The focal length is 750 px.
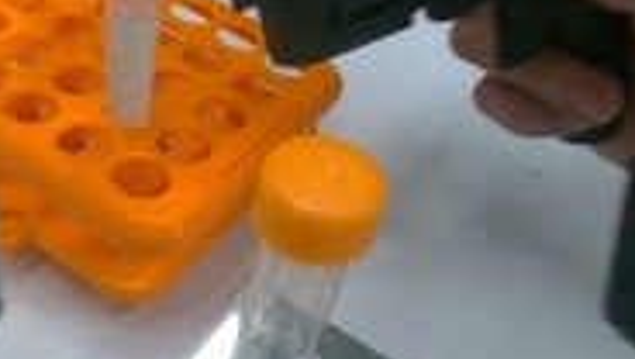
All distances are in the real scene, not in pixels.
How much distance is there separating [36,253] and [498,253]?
18.0cm

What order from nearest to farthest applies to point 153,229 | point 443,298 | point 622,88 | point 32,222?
point 153,229 < point 32,222 < point 622,88 < point 443,298

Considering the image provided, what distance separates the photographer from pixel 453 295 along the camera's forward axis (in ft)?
0.950

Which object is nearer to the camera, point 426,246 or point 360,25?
point 360,25

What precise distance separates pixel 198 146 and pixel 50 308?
7.2 centimetres

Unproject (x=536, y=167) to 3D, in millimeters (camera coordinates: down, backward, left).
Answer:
(-5, -362, -100)

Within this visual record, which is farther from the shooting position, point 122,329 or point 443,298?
point 443,298

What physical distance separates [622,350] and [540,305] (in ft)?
0.105

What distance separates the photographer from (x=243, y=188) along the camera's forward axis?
24.1 centimetres

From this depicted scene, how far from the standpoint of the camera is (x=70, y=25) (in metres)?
0.274

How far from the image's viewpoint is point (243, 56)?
282 millimetres

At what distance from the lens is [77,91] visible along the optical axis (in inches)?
10.06

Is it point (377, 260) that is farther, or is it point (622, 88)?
point (377, 260)

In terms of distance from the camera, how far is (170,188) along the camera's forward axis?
0.725 ft

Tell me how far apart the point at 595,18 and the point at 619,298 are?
0.165m

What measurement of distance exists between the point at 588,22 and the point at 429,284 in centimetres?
10.8

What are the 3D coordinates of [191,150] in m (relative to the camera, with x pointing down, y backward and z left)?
(-0.010, -0.245, 0.042)

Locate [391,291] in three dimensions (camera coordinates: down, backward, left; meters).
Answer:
(0.041, -0.282, -0.026)

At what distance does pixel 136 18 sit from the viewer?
20.6 cm

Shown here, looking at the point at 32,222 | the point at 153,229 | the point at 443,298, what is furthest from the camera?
the point at 443,298

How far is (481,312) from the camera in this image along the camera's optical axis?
0.939 ft

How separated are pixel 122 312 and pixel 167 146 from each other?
0.057 metres

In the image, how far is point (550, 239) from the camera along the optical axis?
0.326 metres
